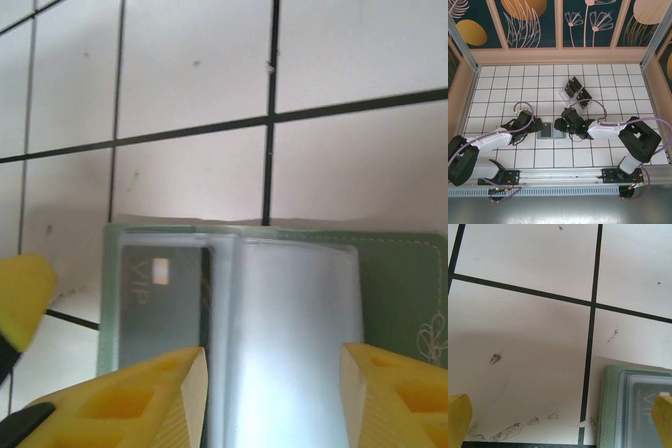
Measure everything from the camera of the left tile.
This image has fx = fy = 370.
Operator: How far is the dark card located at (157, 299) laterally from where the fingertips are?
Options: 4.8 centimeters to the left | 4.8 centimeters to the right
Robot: 4.8 centimeters to the left
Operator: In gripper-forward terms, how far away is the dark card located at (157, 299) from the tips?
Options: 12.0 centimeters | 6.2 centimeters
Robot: 6.2 centimeters
